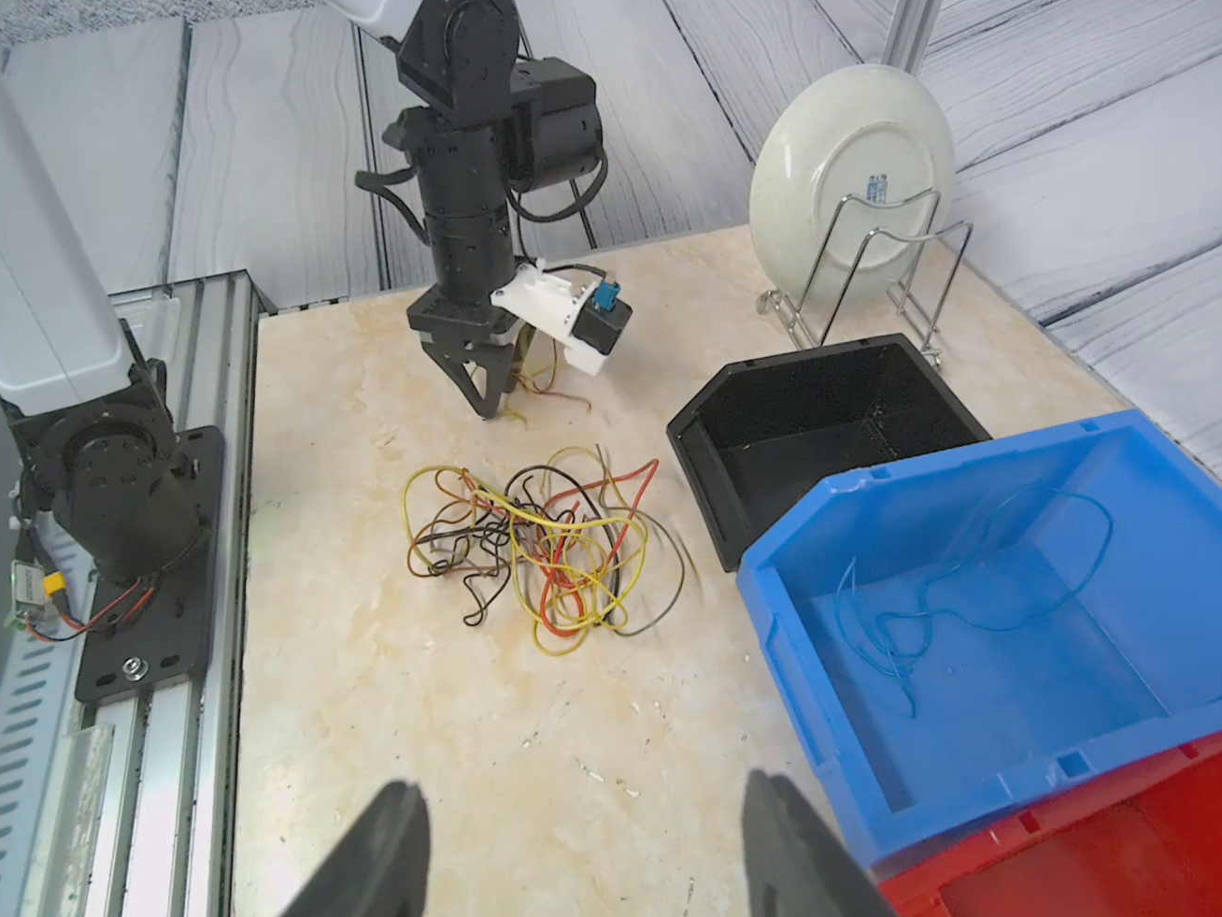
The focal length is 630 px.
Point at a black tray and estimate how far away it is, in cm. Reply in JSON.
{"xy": [790, 420], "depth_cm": 47.7}
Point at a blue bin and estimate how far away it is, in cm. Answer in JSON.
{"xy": [1201, 634], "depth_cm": 33.6}
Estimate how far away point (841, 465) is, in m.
0.473
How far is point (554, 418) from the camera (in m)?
0.510
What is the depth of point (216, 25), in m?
0.497
